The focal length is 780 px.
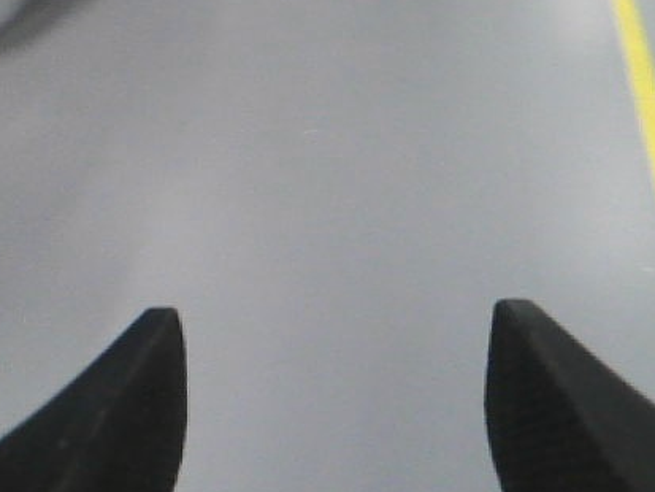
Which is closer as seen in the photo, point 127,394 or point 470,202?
point 127,394

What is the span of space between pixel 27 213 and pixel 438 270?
726mm

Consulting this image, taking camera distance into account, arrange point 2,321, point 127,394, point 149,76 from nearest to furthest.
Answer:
point 127,394
point 2,321
point 149,76

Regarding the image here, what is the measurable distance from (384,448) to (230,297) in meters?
0.343

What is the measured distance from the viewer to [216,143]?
1.509 meters

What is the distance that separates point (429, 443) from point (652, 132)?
830 millimetres

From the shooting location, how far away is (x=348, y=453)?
1.132 metres

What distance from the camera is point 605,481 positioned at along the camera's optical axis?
80 millimetres

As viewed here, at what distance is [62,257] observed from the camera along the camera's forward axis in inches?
52.39

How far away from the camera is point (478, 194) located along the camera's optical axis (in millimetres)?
1437

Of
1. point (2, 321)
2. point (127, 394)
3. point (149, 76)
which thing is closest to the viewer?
point (127, 394)

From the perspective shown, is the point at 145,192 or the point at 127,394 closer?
the point at 127,394

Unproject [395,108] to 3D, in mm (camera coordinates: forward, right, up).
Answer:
(1586, 141, 283)

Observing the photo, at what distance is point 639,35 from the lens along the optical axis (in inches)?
68.88

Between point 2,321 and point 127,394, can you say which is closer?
point 127,394

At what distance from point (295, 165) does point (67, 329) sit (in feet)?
1.643

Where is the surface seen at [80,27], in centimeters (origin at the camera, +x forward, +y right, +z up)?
(173.2, -56.0, 49.4)

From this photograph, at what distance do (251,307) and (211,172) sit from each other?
32.0 centimetres

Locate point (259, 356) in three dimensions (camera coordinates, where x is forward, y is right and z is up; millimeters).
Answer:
(1207, -103, -165)

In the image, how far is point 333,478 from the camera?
1.111m

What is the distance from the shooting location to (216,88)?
1.593 metres

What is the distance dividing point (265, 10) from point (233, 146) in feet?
1.492

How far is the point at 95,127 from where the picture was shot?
1518 mm
